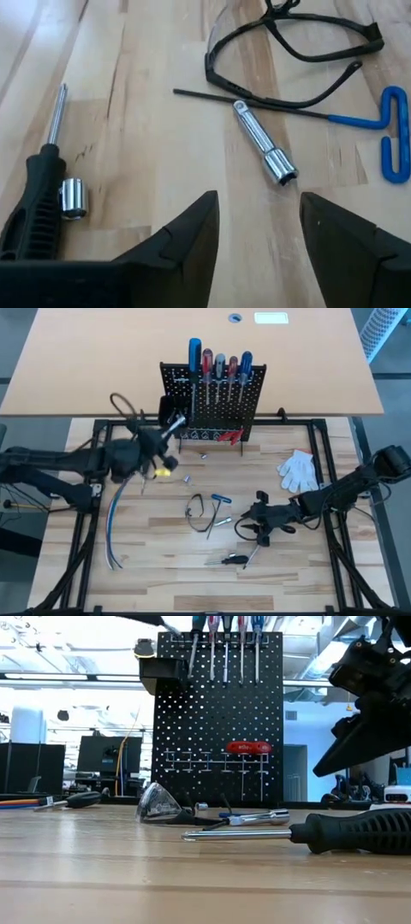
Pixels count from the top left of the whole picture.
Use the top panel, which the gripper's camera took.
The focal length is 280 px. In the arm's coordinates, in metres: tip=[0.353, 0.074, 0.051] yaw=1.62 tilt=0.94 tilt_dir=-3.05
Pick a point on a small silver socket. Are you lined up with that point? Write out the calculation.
Small silver socket: at (73, 198)
Spot straight below the gripper: (259, 246)
Error right in the image ≈ -0.108 m
Error up in the image ≈ 0.025 m
Image right, in the arm's axes = (cos(yaw), sin(yaw)) = (cos(1.62), sin(1.62)) = (-0.049, 0.999)
Image up, in the arm's axes = (-sin(yaw), cos(yaw)) = (-0.999, -0.049)
Move = error right × image right + error up × image up = -0.108 × (-0.049, 0.999) + 0.025 × (-0.999, -0.049) = (-0.020, -0.109) m
Goal = tip + move = (0.353, 0.074) + (-0.020, -0.109) = (0.333, -0.035) m
Length of the move = √((-0.020)² + (-0.109)²) = 0.111 m
Lined up (within 0.02 m)? 0.111 ≥ 0.02, so no
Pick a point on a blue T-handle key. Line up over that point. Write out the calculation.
Blue T-handle key: at (403, 134)
Spot straight below the gripper: (259, 246)
Error right in the image ≈ 0.100 m
Error up in the image ≈ 0.071 m
Image right, in the arm's axes = (cos(yaw), sin(yaw)) = (cos(1.62), sin(1.62)) = (-0.049, 0.999)
Image up, in the arm's axes = (-sin(yaw), cos(yaw)) = (-0.999, -0.049)
Move = error right × image right + error up × image up = 0.100 × (-0.049, 0.999) + 0.071 × (-0.999, -0.049) = (-0.076, 0.096) m
Goal = tip + move = (0.353, 0.074) + (-0.076, 0.096) = (0.277, 0.170) m
Length of the move = √((-0.076)² + 0.096²) = 0.122 m
Lined up already (within 0.02 m)? 0.122 ≥ 0.02, so no
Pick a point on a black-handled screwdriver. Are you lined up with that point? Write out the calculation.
Black-handled screwdriver: at (34, 212)
Spot straight below the gripper: (259, 246)
Error right in the image ≈ -0.122 m
Error up in the image ≈ 0.013 m
Image right, in the arm's axes = (cos(yaw), sin(yaw)) = (cos(1.62), sin(1.62)) = (-0.049, 0.999)
Image up, in the arm's axes = (-sin(yaw), cos(yaw)) = (-0.999, -0.049)
Move = error right × image right + error up × image up = -0.122 × (-0.049, 0.999) + 0.013 × (-0.999, -0.049) = (-0.007, -0.123) m
Goal = tip + move = (0.353, 0.074) + (-0.007, -0.123) = (0.346, -0.049) m
Length of the move = √((-0.007)² + (-0.123)²) = 0.123 m
Lined up (within 0.02 m)? 0.123 ≥ 0.02, so no
